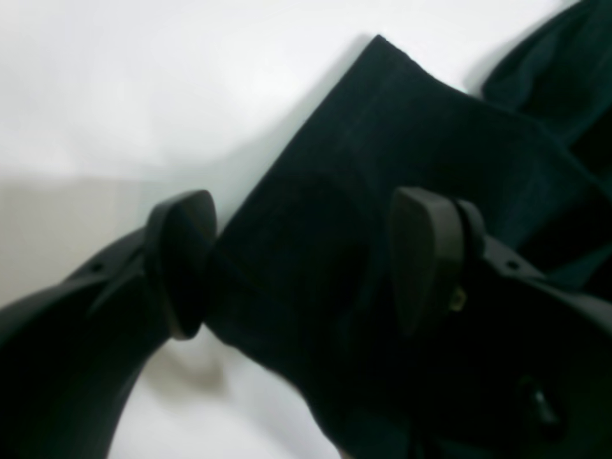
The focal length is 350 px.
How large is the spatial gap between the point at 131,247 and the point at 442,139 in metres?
0.110

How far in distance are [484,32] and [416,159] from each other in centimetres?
8.0

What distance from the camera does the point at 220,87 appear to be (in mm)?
130

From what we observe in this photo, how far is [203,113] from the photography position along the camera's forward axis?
12.7 centimetres

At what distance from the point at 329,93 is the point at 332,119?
1.5 centimetres

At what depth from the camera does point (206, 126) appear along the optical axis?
0.127 metres

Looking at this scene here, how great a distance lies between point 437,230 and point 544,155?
0.271 feet

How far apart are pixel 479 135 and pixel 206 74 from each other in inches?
4.11

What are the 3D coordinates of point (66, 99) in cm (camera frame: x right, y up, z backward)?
(-8.1, 4.4, -11.8)

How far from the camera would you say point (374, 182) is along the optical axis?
0.396ft

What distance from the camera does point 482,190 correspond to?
12.7cm

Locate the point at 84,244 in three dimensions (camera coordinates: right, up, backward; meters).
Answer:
(-0.072, -0.005, -0.114)

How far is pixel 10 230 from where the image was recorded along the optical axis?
0.361ft

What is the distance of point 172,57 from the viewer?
12.8 cm

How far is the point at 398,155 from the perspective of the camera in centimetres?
12.5

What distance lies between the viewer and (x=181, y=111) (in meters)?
0.126

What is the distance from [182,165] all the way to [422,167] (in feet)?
0.284

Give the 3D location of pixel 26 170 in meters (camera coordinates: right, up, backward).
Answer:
(-0.090, 0.019, -0.113)
